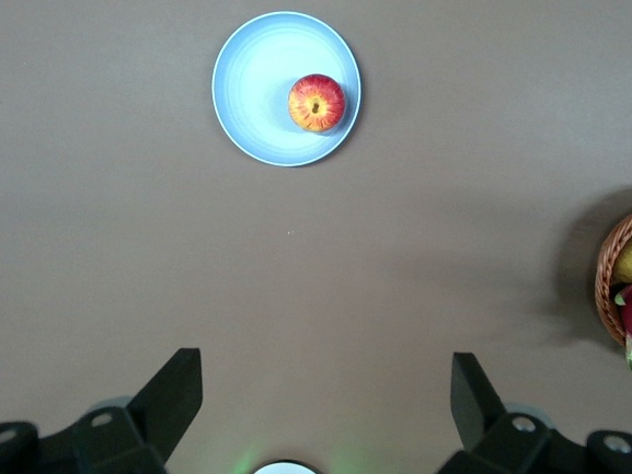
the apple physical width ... 2.7 in
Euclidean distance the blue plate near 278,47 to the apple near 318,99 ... 4.4 in
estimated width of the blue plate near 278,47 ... 7.9 in
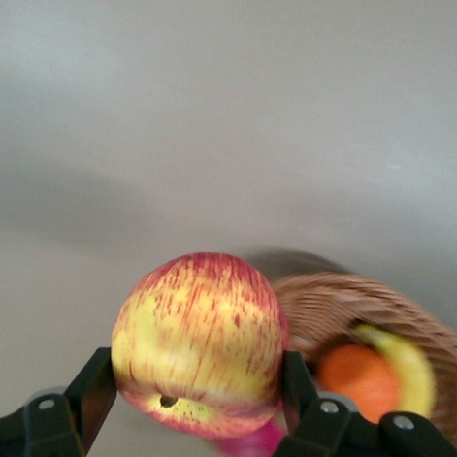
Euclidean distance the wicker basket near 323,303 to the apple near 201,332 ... 10.5 in
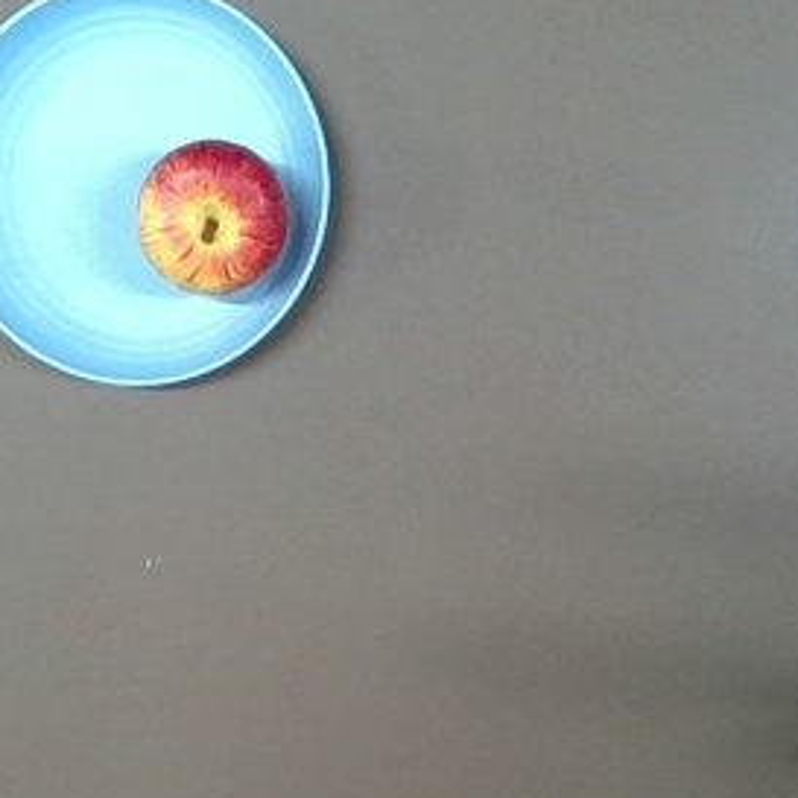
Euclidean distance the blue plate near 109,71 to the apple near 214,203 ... 4.4 in
